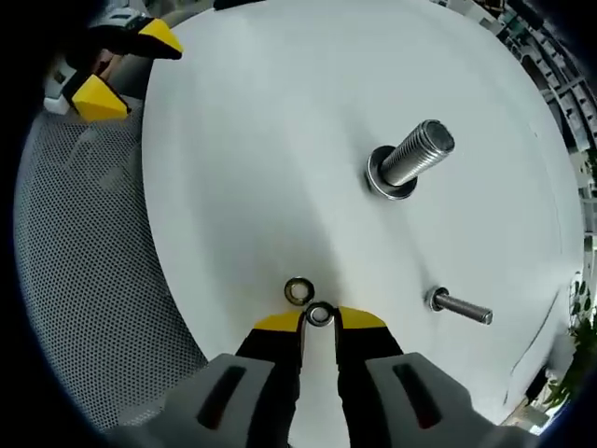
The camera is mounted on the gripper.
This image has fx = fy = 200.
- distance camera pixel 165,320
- 121 mm
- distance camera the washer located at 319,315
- 122 mm
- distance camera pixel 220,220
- 128 mm
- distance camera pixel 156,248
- 124 mm
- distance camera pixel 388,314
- 125 mm
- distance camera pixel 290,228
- 128 mm
